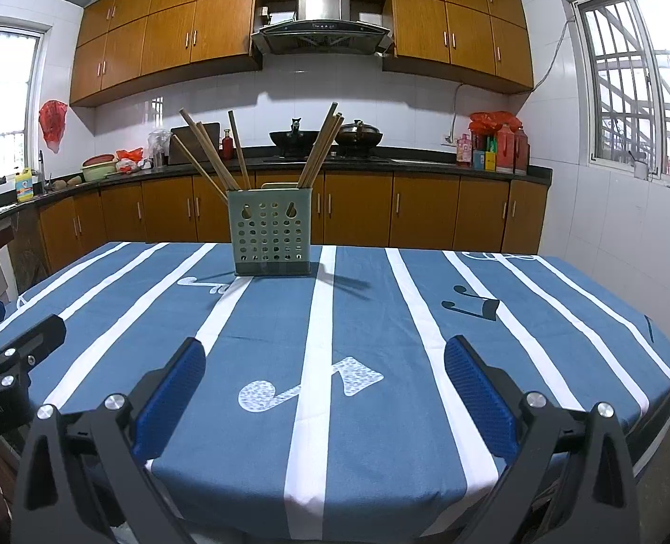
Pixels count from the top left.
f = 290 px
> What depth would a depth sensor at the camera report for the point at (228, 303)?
Roughly 1.2 feet.
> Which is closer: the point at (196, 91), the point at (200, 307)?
The point at (200, 307).
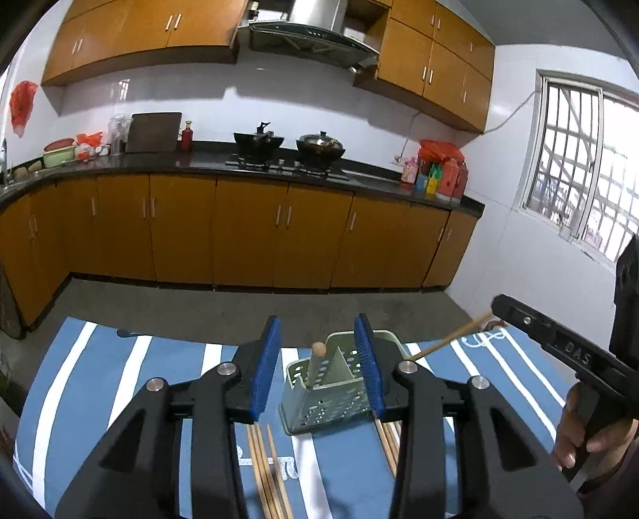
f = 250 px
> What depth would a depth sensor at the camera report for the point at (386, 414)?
Roughly 0.2 feet.
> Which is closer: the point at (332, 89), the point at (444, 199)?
The point at (332, 89).
